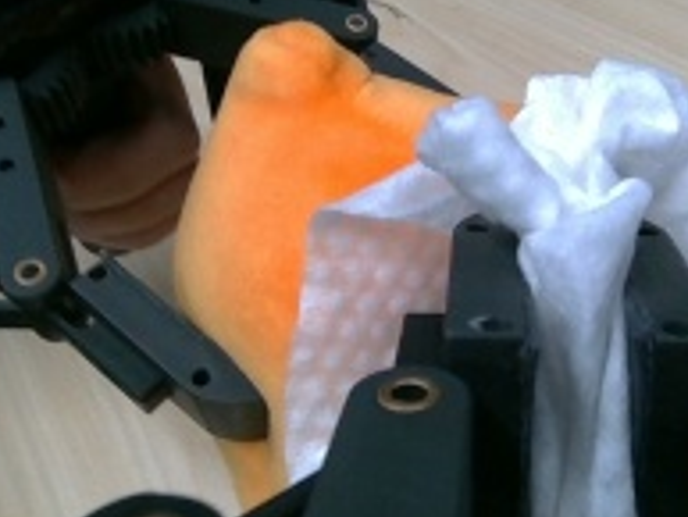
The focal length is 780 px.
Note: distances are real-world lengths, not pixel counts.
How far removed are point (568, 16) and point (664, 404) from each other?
1.071 ft

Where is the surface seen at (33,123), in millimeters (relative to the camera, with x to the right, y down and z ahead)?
(-62, -28, 168)

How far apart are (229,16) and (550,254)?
4.68 inches

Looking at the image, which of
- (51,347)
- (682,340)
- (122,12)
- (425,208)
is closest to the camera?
(682,340)

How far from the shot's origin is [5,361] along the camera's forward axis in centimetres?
30.6

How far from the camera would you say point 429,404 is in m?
0.067

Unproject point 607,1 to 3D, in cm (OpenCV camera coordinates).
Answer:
(12.9, -12.6, 36.0)

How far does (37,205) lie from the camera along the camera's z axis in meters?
0.152

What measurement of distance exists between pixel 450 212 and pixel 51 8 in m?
0.115

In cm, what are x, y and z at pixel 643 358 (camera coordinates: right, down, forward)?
(2.9, 1.0, 7.3)

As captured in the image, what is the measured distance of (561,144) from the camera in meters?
0.100

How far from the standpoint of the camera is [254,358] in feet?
0.464

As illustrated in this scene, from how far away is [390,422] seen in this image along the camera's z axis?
0.065 m

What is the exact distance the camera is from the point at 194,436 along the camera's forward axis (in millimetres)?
255

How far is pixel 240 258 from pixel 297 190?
0.046ft

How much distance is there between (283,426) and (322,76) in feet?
0.196

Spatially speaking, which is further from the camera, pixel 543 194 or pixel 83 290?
pixel 83 290

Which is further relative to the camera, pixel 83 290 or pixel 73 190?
pixel 73 190

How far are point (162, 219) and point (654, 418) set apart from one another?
0.172m

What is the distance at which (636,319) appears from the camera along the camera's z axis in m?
0.077

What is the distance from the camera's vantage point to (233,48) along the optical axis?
18.2cm

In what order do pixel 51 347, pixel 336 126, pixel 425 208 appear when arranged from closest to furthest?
pixel 425 208 < pixel 336 126 < pixel 51 347

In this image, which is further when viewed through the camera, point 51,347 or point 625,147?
point 51,347
